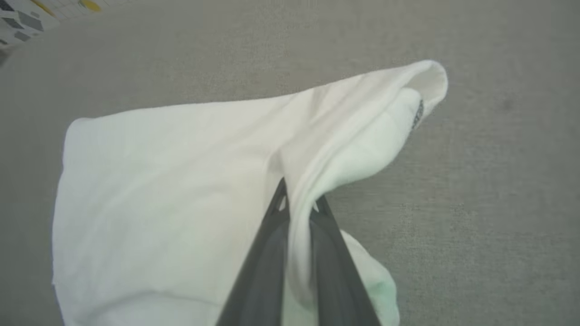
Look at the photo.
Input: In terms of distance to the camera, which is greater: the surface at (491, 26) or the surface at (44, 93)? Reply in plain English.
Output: Farther: the surface at (44, 93)
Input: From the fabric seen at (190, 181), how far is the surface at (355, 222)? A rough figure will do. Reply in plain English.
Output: I'd say 0.15 m.
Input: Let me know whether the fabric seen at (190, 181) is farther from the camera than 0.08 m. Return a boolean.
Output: true
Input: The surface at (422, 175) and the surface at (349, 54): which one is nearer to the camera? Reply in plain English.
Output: That would be the surface at (422, 175).
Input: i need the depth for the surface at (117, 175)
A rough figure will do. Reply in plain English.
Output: I'd estimate 0.22 m.
